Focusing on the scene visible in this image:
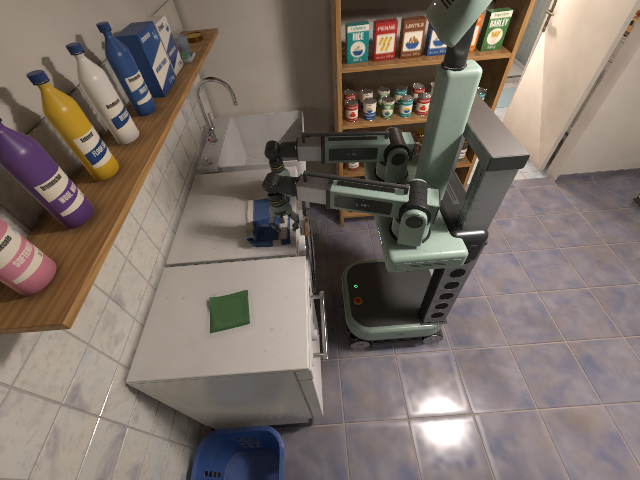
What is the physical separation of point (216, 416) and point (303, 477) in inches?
20.42

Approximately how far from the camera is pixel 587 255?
2165 millimetres

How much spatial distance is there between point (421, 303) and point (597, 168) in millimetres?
2242

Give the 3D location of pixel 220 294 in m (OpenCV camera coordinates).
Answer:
(-0.378, 0.207, 1.167)

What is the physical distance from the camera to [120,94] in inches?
43.01

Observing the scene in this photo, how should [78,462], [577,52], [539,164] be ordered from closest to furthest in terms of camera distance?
[78,462], [577,52], [539,164]

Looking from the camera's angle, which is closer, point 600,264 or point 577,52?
point 600,264

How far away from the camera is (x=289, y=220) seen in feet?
4.55

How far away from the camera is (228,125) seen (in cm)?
197.1

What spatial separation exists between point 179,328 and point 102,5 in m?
1.14

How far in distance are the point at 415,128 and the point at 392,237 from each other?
1.43m

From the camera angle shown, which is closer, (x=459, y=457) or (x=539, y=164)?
(x=459, y=457)

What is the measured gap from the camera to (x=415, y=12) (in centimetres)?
168.9

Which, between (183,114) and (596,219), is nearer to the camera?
(183,114)

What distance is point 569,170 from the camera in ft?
8.51

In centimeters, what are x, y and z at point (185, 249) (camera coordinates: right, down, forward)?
(-58.0, 4.1, 132.6)

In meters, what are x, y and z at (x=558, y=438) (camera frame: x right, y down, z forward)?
(1.164, 0.969, 1.501)

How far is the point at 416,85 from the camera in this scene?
1879 millimetres

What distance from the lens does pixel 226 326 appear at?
1.07 meters

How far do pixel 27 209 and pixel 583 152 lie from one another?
10.985 feet

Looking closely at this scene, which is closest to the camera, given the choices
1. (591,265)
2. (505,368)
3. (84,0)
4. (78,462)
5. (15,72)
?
(15,72)

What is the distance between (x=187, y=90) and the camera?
3.892 ft

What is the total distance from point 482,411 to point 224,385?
53.06 inches
